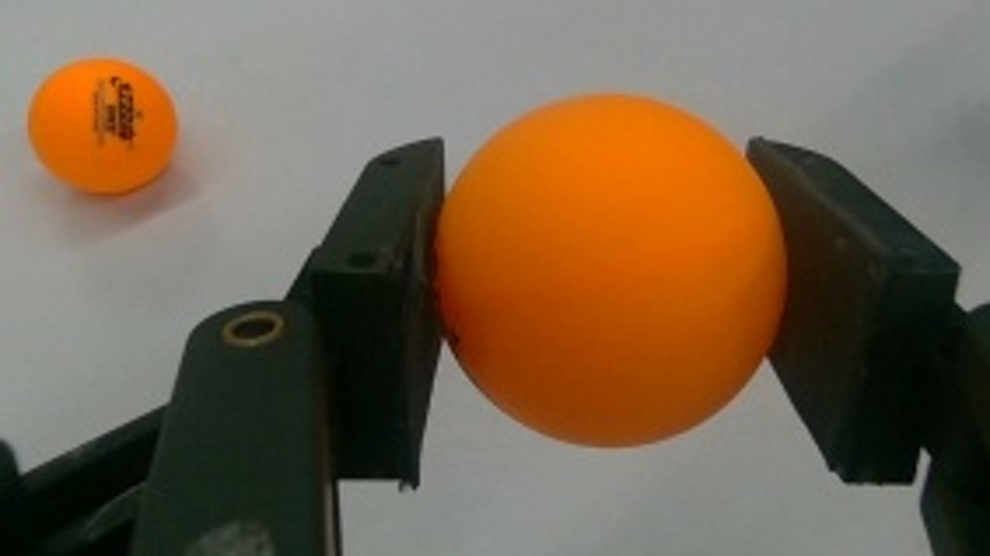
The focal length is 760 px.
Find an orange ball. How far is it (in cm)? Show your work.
Pixel: (103, 117)
Edges: (103, 61), (103, 194)
Apparent size = 194 - 61 = 133 px
Physical size ~ 3.8 cm
Distance from the camera = focal length * physical size / apparent size = 760 * 3.8 / 133 = 21.7 cm
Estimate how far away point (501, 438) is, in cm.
19.8
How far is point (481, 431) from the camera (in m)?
0.199
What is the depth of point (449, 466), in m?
0.191
